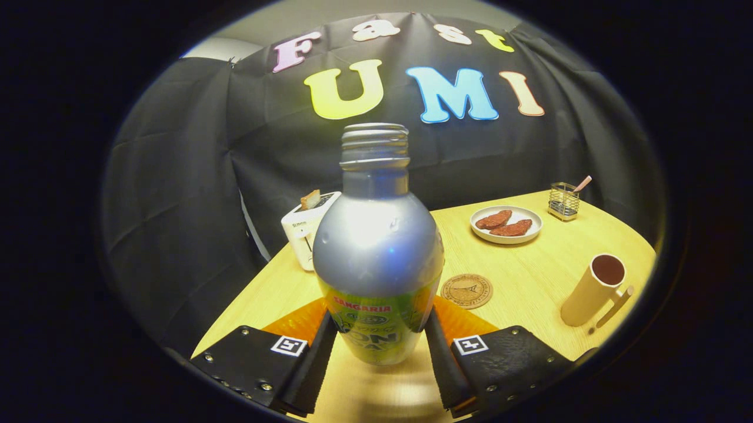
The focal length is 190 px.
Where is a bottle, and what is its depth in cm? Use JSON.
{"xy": [376, 247], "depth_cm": 7.3}
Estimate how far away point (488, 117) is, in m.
0.562
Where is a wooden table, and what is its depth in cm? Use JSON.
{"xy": [529, 276], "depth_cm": 26.1}
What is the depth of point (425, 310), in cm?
9.4
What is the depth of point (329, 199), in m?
0.471
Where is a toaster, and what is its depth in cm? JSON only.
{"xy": [306, 232], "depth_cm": 36.6}
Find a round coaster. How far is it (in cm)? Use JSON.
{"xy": [466, 291], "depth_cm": 28.3}
